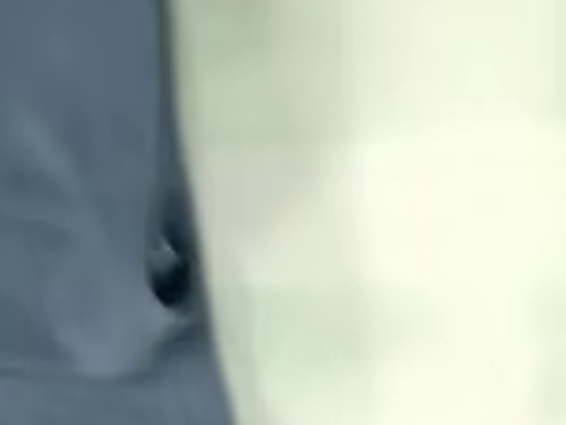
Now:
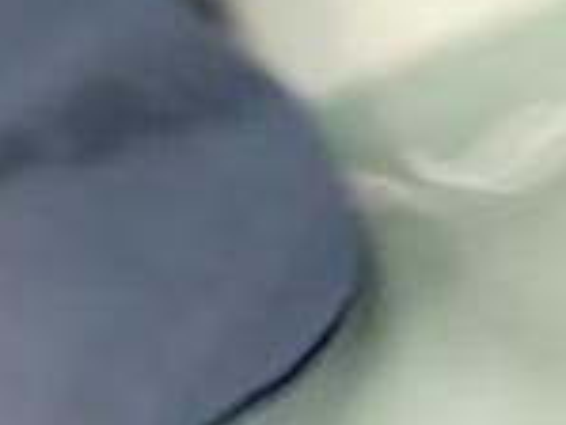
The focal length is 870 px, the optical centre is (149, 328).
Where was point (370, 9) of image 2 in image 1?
out of view
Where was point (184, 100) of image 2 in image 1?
out of view
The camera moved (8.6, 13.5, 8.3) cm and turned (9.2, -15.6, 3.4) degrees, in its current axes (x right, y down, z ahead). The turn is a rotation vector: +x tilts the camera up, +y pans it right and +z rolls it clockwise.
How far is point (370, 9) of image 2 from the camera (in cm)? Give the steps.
Match in image 1: out of view, so can't triangulate
Depth ≈ 15.2 cm
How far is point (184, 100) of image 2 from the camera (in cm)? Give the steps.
Match in image 1: out of view, so can't triangulate
Depth ≈ 18.7 cm
